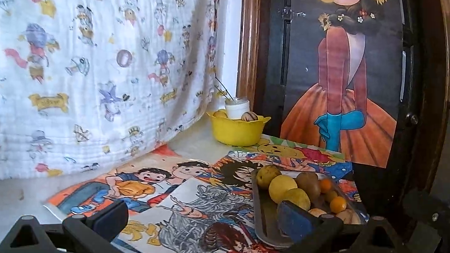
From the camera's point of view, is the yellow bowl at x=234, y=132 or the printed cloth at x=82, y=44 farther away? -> I'd go with the yellow bowl.
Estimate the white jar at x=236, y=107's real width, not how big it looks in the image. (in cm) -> Probably around 7.6 cm.
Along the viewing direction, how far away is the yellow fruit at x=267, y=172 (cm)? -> The camera is 45.7 cm from the yellow fruit at x=267, y=172.
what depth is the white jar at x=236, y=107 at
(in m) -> It's about 0.730 m away.
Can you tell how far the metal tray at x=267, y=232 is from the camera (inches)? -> About 13.0 in from the camera.
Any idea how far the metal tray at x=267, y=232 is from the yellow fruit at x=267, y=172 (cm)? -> About 15.1 cm.
